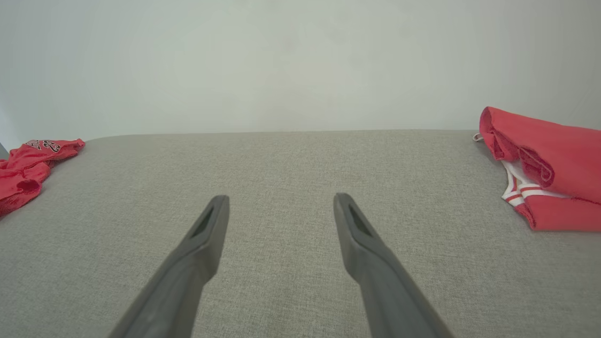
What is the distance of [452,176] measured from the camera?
0.292 m

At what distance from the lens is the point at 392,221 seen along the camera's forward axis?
242mm

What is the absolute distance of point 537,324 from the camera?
6.19 inches

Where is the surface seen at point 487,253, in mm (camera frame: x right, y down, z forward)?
(150, 67, 204)

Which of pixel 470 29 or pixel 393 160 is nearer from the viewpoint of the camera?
pixel 393 160

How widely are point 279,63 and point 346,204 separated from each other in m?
0.532

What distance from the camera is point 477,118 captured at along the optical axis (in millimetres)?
540

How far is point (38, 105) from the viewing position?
0.791 m

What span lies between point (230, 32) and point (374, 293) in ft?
2.002

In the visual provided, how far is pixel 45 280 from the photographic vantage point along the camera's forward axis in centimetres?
23.0

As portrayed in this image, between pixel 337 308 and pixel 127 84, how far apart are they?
76.5 cm

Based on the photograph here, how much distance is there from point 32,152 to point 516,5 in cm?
88.0

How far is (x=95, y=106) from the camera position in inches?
29.17

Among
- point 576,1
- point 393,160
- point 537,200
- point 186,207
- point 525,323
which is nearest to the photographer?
point 525,323

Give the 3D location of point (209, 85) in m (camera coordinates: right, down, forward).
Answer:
(-0.216, -0.197, 0.635)

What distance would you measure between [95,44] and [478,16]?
83.1 centimetres

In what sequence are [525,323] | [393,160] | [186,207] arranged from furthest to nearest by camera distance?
1. [393,160]
2. [186,207]
3. [525,323]

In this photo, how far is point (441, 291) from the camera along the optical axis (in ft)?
0.598

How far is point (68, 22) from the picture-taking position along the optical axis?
63.1cm

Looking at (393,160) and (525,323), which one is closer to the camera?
(525,323)

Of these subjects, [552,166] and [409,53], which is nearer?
[552,166]

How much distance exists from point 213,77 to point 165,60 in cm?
12.4

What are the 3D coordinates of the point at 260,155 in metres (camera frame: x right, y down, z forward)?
(-0.058, -0.019, 0.381)
